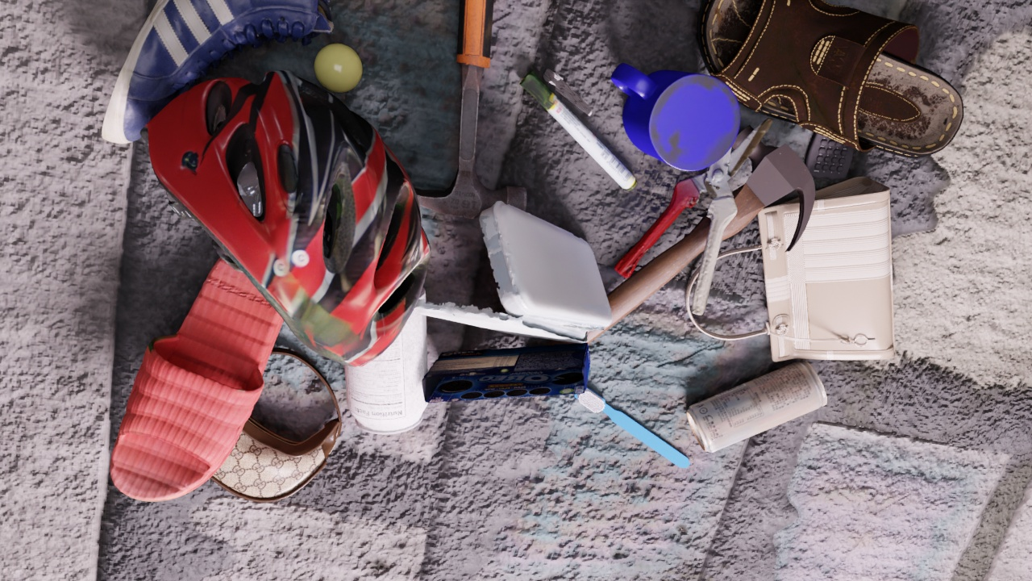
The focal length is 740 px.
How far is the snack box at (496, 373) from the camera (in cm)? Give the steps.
Opposite edges: (424, 376), (589, 368)
True size parallel to the image plane ≈ 15.7 cm
Size in pixels = √((589 − 424)² + (376 − 368)²) = 165 px
Depth = focal length × true size / size in pixels = 740 × 15.7 / 165 = 70.4 cm
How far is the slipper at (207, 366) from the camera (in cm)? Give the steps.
Opposite edges: (244, 275), (140, 500)
True size parallel to the image plane ≈ 21.9 cm
Size in pixels = √((244 − 140)² + (500 − 275)²) = 248 px
Depth = focal length × true size / size in pixels = 740 × 21.9 / 248 = 65.3 cm
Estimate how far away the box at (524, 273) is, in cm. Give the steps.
Opposite edges: (420, 305), (610, 305)
True size parallel to the image plane ≈ 16.6 cm
Size in pixels = 610 − 420 = 190 px
Depth = focal length × true size / size in pixels = 740 × 16.6 / 190 = 64.7 cm
